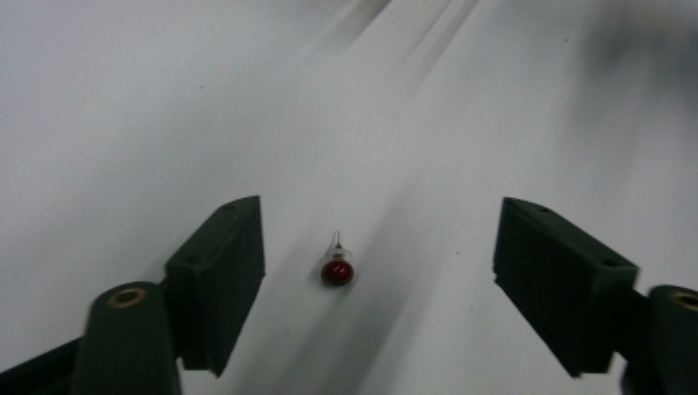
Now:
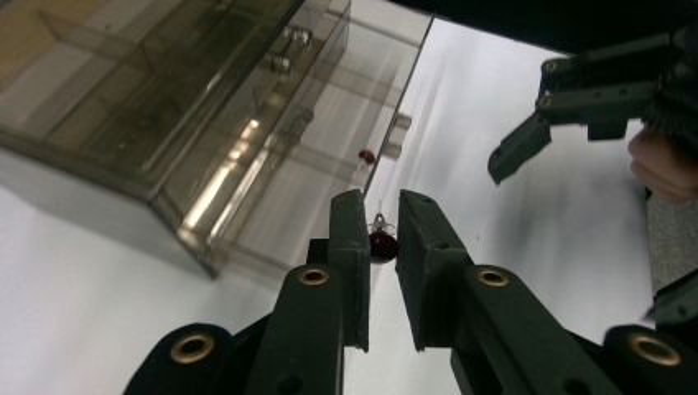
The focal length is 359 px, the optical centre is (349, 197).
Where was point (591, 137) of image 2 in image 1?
moved
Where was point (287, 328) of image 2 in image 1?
on the gripper
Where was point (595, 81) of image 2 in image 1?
moved
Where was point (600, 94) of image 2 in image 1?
moved
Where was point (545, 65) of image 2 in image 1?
moved
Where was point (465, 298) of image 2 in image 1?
on the gripper
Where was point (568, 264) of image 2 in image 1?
[658, 94]
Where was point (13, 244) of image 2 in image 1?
out of view
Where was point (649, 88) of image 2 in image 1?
moved
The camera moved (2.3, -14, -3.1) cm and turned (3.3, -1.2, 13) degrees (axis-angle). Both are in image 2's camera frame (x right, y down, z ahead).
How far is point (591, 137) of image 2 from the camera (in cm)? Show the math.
Match in image 1: it moved, so can't triangulate
Depth by eye ≈ 19.9 cm
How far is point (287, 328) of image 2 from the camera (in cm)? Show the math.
Match in image 1: it moves with the camera, so can't triangulate
Depth by eye ≈ 5.7 cm
